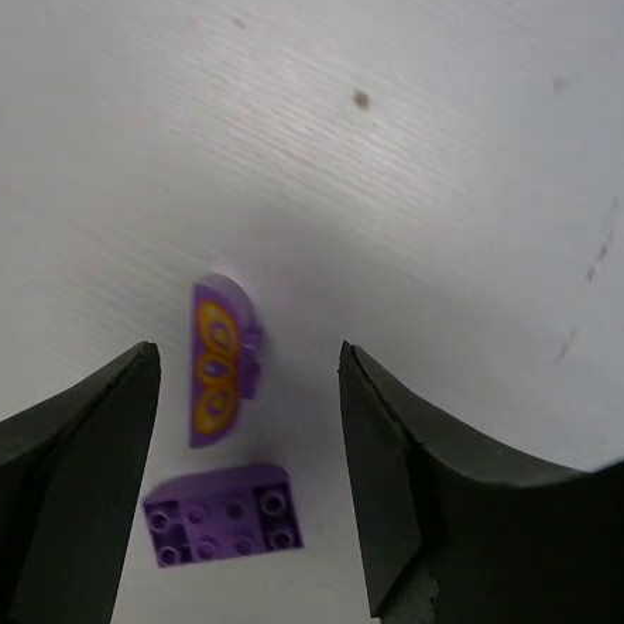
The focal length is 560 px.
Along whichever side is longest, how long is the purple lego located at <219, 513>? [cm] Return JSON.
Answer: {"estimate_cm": 6.1}
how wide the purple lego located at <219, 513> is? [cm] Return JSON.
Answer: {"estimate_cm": 3.4}
